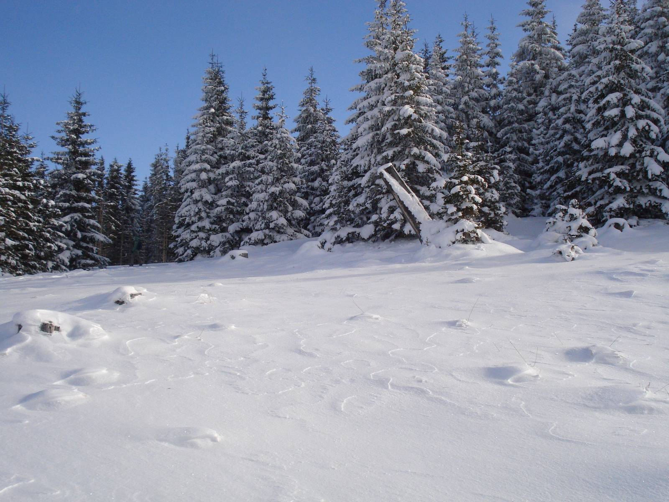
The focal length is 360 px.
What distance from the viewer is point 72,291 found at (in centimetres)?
729

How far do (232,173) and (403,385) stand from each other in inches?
869

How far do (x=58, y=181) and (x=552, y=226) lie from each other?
2705 cm

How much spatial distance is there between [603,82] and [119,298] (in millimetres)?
17931

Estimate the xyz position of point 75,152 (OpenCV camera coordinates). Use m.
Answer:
(-16.56, -6.31, 23.05)

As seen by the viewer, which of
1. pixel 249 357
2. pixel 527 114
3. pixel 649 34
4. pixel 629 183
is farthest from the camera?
pixel 527 114

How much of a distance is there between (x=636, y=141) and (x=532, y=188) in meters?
11.0

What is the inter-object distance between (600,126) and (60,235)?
2802cm

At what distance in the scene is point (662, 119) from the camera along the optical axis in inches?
539

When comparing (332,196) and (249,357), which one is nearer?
(249,357)

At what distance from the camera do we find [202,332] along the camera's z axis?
3994mm

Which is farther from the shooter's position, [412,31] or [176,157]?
[176,157]

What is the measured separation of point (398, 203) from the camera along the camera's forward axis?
12281 mm

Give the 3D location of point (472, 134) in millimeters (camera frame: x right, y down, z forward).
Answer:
(7912, -6691, 20672)

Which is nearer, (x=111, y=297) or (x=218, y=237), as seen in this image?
(x=111, y=297)

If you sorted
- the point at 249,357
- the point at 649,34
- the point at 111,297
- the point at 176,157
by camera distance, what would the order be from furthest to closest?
the point at 176,157
the point at 649,34
the point at 111,297
the point at 249,357

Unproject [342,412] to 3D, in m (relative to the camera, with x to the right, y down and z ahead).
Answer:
(0.05, 1.07, 2.39)

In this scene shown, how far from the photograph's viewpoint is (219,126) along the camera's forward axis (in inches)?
926

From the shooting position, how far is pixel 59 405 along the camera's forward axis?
234 cm

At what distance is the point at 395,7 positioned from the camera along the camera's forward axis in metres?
14.6

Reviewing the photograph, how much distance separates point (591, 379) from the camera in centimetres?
276

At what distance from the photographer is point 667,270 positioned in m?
5.99

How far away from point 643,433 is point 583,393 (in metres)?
0.51
